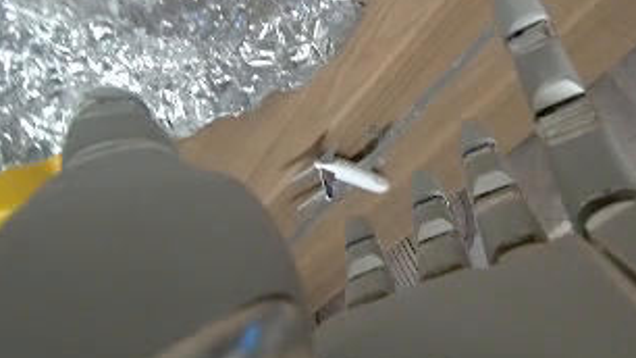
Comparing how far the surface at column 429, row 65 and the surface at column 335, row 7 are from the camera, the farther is the surface at column 429, row 65.
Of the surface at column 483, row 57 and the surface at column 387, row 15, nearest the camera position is the surface at column 387, row 15.
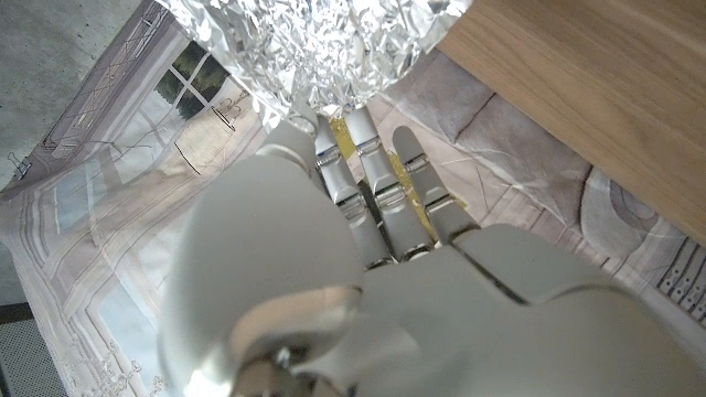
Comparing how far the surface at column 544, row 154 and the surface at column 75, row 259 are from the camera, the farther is the surface at column 75, row 259.
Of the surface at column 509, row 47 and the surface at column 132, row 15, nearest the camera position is the surface at column 509, row 47.
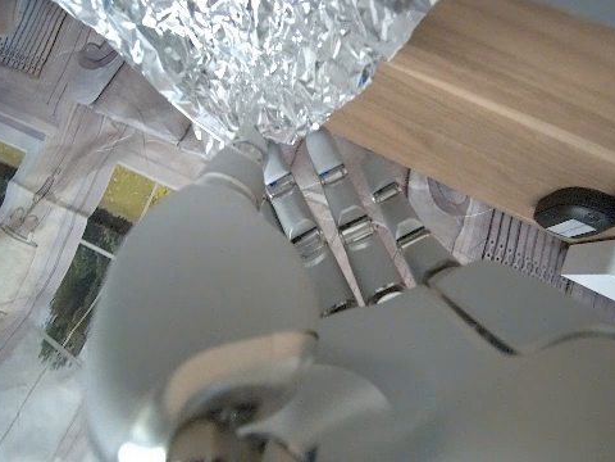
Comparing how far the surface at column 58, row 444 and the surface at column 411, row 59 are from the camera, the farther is the surface at column 58, row 444.
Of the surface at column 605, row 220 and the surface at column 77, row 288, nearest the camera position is the surface at column 605, row 220.
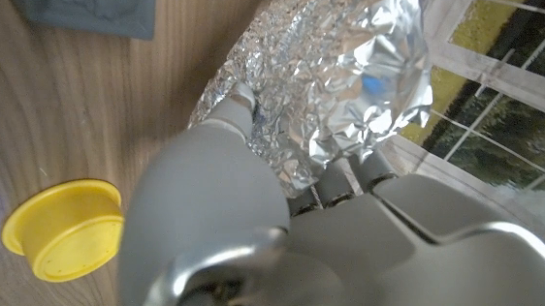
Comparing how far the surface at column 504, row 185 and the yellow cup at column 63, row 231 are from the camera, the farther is the surface at column 504, row 185.
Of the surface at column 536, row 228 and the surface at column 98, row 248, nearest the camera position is the surface at column 98, row 248.
